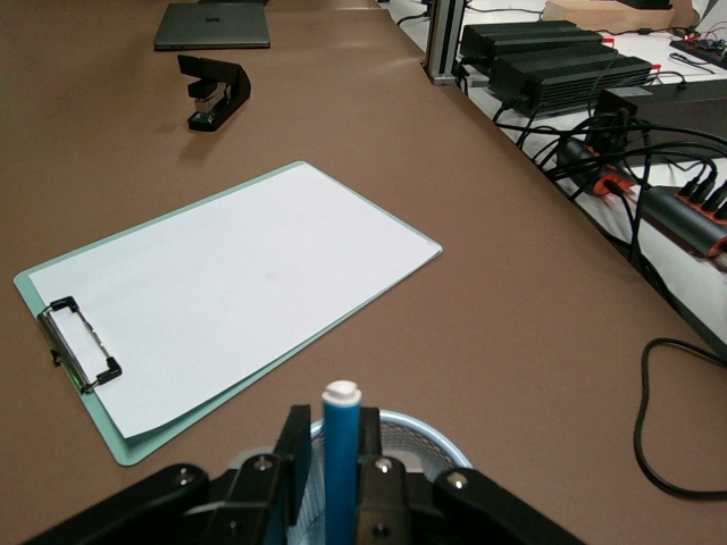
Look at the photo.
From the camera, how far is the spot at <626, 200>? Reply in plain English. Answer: It's about 19.1 in away.
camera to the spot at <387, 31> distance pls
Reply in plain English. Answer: I'd estimate 38.1 in.
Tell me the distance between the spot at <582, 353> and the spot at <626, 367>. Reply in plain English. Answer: roughly 1.3 in
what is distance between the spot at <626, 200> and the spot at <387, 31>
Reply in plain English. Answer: Estimated: 27.8 in.
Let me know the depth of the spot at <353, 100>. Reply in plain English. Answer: The camera is 26.7 in from the spot at <353, 100>.
